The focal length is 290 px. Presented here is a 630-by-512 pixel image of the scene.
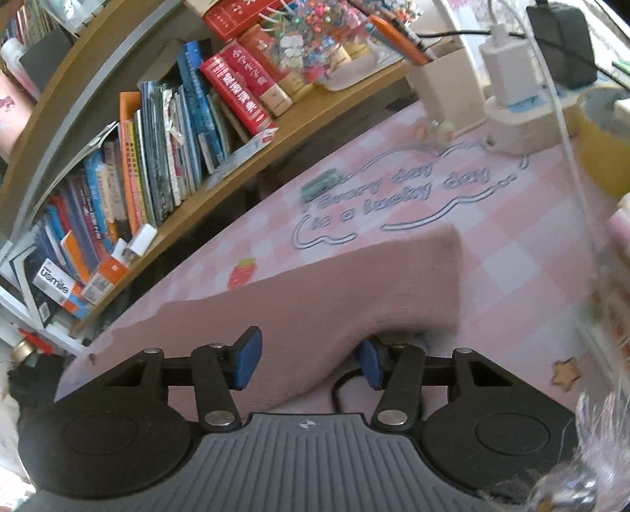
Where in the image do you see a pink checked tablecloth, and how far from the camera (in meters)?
[512, 256], 0.136 meters

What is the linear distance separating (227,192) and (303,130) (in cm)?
12.8

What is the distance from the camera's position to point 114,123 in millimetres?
338

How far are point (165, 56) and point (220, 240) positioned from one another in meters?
0.315

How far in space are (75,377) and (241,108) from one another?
2.110 feet

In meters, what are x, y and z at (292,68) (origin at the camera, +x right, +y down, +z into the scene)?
(-0.014, -0.234, 0.300)

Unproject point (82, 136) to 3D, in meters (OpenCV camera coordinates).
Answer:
(-0.482, -0.275, 0.459)

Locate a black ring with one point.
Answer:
(335, 394)

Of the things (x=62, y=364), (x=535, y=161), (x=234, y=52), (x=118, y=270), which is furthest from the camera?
(x=62, y=364)

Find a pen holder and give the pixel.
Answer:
[445, 91]

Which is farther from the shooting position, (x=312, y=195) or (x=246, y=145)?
(x=246, y=145)

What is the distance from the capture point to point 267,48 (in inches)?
13.92

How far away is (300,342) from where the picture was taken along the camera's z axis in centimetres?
18.3

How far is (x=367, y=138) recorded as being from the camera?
300 mm

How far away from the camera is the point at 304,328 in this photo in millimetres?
187

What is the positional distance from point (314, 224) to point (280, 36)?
0.800 feet

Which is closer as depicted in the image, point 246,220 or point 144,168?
point 246,220

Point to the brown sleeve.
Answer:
(354, 284)

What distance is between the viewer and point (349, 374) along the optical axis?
0.156m

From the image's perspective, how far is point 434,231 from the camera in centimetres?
17.4

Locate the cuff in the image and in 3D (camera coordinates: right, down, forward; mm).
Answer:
[445, 284], at (74, 11, 143)

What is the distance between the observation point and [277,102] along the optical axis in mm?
399
